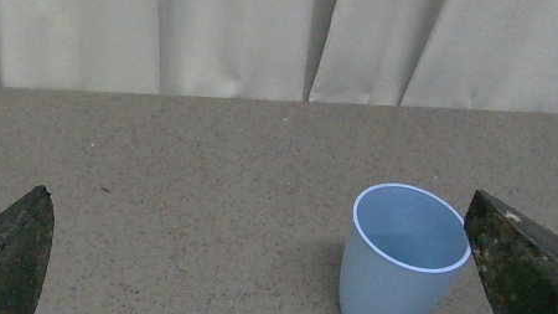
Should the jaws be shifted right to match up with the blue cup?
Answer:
Yes
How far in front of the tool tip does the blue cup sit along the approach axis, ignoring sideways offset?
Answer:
Around 20.7 cm
